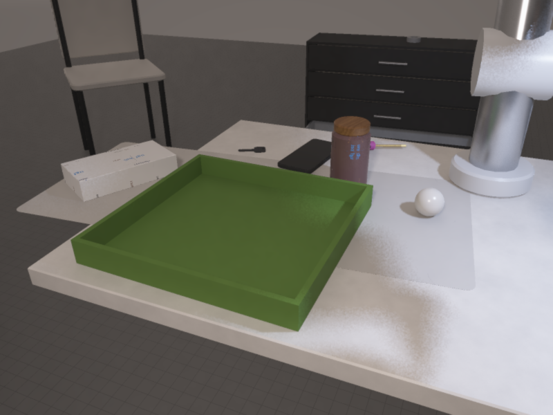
From where the camera is, is the ball @ <429, 201> the more distant one compared to the phone @ <307, 157>? Format: JSON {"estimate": false}
Let me know the depth of the point at <72, 404>. I need it in meters. Format: JSON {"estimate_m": 1.237}
Tell me the distance from the viewpoint to the box @ <118, 169>. I need it in meters. Format: JSON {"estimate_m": 0.805}
Which of the tray @ <232, 236> and the point at <20, 185> is at the greater distance from the camera? Format: JSON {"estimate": "point at <20, 185>"}
